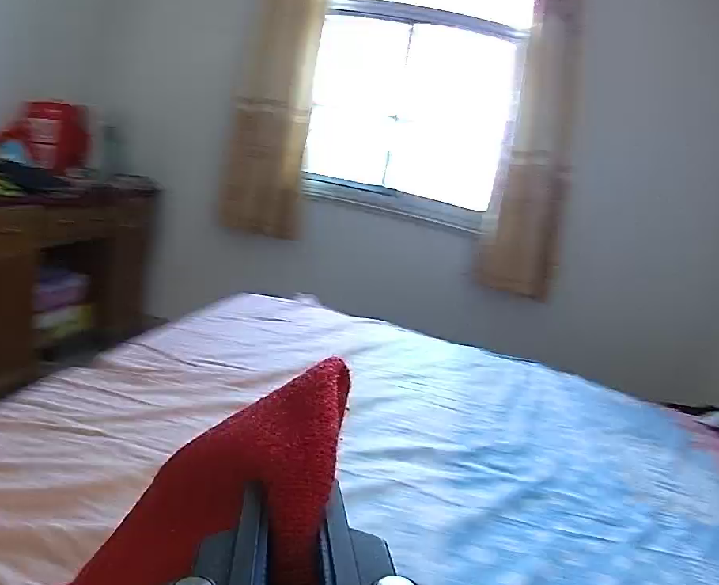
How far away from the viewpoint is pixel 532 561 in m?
0.48

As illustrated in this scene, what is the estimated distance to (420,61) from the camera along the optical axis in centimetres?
204.7

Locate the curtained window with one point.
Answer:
(419, 70)

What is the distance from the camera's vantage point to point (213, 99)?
213.2 centimetres

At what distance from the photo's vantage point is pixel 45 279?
1.62m

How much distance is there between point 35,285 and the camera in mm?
1493

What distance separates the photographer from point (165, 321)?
2311mm

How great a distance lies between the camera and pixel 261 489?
101mm

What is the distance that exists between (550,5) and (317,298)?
1.73m

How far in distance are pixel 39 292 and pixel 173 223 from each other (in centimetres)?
80.7

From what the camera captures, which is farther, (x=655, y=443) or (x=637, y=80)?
(x=637, y=80)

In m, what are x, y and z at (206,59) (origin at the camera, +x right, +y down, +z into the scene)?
(-0.689, -1.163, 2.108)

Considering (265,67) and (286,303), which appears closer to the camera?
(286,303)

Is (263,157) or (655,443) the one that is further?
(263,157)

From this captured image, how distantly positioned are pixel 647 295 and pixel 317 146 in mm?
1621

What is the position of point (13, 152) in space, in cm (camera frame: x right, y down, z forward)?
(-133.4, -62.4, 153.4)

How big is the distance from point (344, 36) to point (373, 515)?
2.14 meters

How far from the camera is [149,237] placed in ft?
7.22
